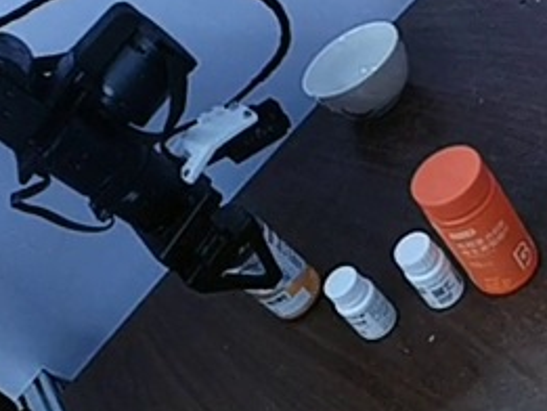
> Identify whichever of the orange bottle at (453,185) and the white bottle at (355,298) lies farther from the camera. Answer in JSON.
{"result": "white bottle"}
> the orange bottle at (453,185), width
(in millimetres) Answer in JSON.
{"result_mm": 50}
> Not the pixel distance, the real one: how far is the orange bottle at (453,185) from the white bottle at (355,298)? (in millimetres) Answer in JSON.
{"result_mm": 124}
